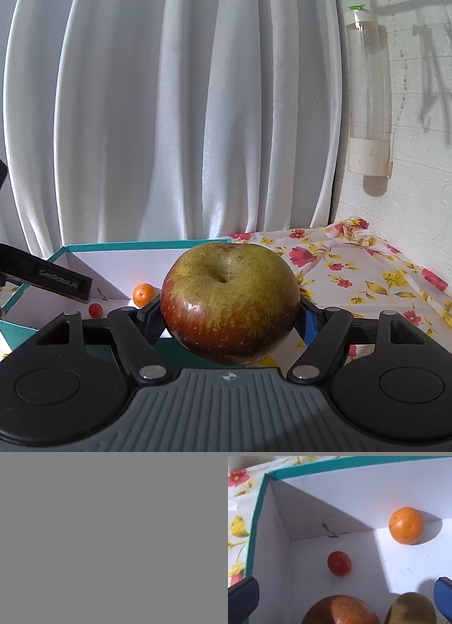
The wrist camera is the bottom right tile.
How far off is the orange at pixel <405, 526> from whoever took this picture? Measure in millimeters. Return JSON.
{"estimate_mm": 300}

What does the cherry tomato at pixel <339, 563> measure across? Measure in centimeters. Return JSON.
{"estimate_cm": 2.6}

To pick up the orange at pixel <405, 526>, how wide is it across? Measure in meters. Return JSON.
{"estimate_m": 0.042}

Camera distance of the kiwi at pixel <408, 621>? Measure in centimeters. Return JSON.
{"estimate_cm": 21.8}

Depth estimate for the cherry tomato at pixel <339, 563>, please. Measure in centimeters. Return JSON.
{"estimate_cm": 29.2}

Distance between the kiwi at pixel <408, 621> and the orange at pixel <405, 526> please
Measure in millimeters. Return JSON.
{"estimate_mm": 114}

